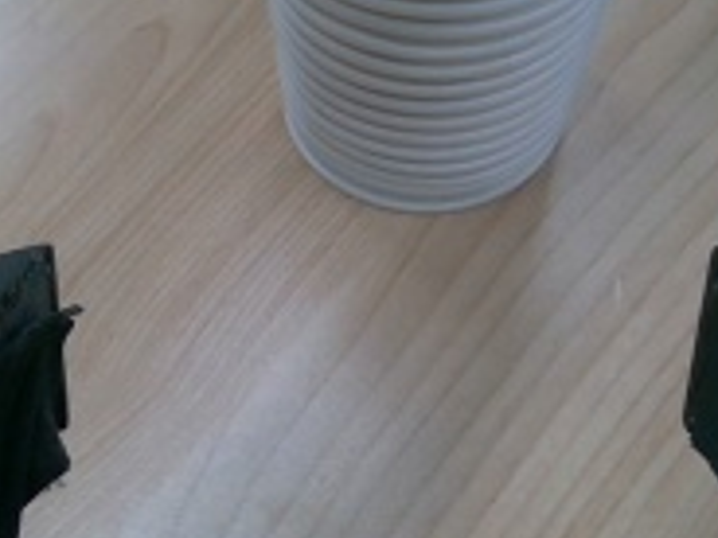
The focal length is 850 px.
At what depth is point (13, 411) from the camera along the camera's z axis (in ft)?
0.269

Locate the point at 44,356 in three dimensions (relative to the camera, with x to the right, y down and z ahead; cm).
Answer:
(-3.4, 0.9, 8.9)

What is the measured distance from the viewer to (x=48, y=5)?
0.241 m

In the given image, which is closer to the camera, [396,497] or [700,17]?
[396,497]

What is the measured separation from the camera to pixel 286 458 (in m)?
0.178

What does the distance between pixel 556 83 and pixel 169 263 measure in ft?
0.315

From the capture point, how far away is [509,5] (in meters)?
0.150

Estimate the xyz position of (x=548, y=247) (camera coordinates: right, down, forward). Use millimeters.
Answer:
(43, -5, 201)

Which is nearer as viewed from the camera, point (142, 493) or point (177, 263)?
point (142, 493)

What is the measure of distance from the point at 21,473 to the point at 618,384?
13.6 cm

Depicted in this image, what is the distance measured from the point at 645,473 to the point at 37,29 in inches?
7.73

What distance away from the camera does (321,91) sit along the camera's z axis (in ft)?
0.599

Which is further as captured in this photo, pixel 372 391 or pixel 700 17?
pixel 700 17

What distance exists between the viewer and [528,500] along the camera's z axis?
17.4 centimetres

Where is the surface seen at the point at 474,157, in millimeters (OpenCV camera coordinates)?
(25, -24, 189)

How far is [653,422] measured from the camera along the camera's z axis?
0.181 meters

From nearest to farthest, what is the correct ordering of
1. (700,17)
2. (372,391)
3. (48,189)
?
(372,391), (48,189), (700,17)

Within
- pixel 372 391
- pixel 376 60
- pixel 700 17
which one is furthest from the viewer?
pixel 700 17

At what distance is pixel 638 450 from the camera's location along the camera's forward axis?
17.9 cm

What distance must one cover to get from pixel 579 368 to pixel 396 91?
2.83 inches

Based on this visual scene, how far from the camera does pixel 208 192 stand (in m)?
0.210

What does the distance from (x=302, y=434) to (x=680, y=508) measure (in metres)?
0.078

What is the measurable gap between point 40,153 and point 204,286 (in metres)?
0.061
